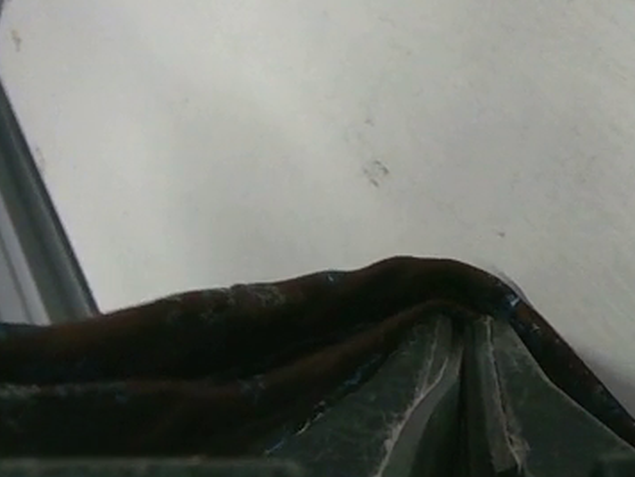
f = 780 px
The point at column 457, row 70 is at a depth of sixteen centimetres.
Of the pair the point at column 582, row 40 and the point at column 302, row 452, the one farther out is the point at column 582, row 40.
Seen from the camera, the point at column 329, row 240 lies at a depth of twenty centimetres.
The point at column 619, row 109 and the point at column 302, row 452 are eight centimetres apart.
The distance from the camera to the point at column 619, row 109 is thirteen centimetres.
